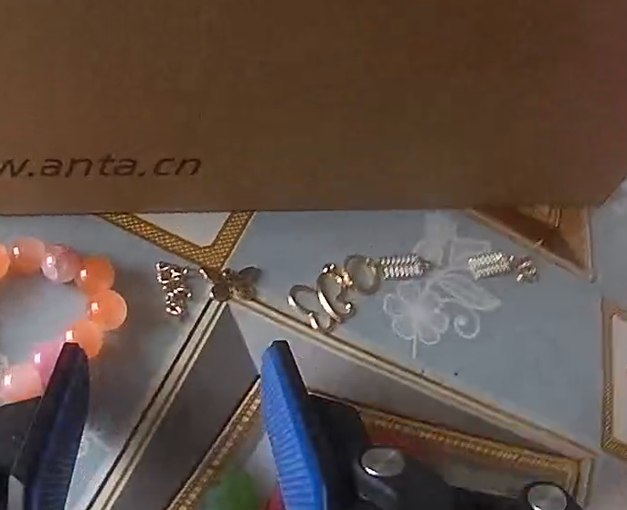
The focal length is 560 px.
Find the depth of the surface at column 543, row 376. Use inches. Approximately 6.9 in
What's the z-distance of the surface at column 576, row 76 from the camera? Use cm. Approximately 15.9 cm
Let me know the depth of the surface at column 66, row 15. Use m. Approximately 0.094 m
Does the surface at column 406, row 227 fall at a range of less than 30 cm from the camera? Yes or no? Yes
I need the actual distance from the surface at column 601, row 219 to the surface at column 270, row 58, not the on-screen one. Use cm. Approximately 19.6 cm
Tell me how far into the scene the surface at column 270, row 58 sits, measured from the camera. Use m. Approximately 0.121 m
